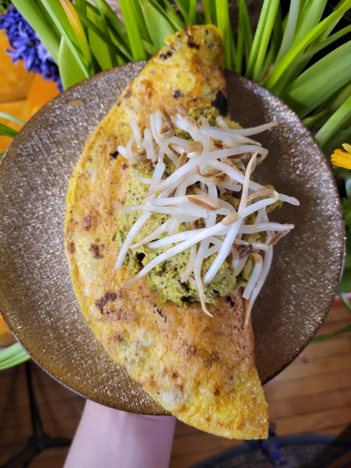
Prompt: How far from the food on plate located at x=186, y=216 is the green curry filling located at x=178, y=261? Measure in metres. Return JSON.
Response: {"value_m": 0.027}

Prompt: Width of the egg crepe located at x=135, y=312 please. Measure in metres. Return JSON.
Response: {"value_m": 0.104}

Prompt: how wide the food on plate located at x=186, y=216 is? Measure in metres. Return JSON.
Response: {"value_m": 0.133}

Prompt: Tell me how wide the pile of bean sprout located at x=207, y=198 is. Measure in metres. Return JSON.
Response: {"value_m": 0.101}

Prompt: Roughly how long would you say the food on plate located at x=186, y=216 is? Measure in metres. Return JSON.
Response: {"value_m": 0.231}

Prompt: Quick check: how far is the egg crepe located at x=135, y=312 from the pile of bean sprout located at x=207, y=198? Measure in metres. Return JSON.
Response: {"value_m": 0.083}

